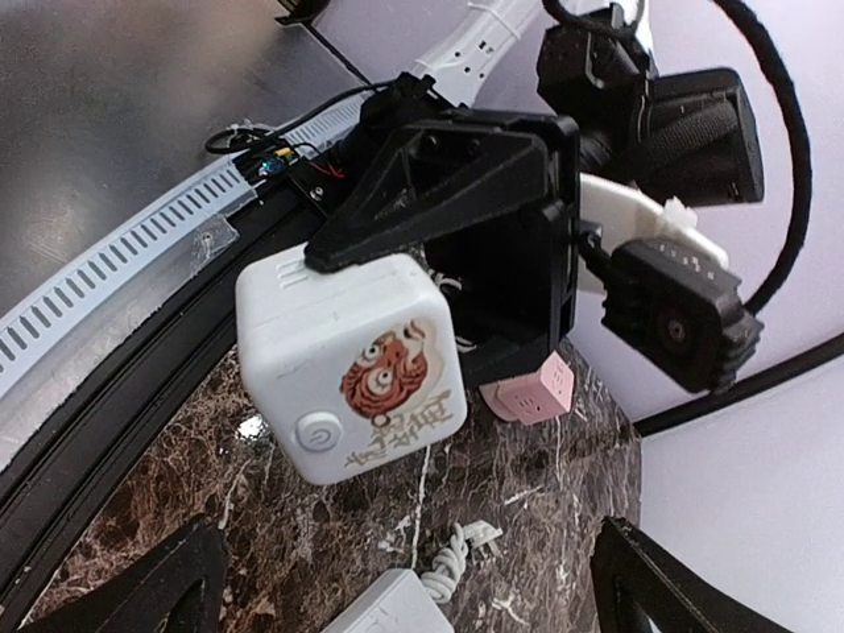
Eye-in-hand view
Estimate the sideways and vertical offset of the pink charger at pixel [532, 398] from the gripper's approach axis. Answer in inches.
right 5.0 inches and down 7.5 inches
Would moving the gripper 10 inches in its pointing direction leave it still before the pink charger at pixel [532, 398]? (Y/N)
Y
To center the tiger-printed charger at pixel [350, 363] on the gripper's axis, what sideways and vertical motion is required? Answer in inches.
left 0.6 inches and up 1.2 inches
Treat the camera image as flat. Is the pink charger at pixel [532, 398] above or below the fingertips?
above
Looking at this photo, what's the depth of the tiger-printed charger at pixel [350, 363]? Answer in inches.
4.4 inches
